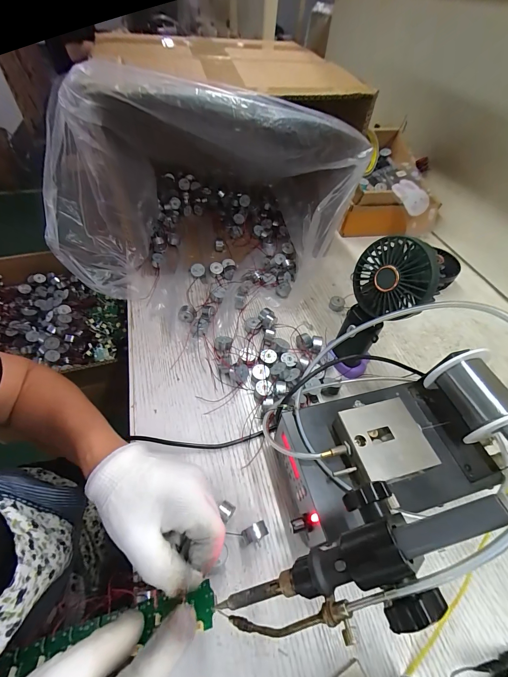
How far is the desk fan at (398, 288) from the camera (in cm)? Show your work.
Edges: (450, 254), (337, 370)
Actual size ~ 19.2 cm
Size in the image = sqrt((450 - 337)**2 + (370 - 254)**2) = 162 px
Focal length ~ 300 px
Depth = focal length * actual size / size in the image = 300 * 19.2 / 162 = 35.6 cm
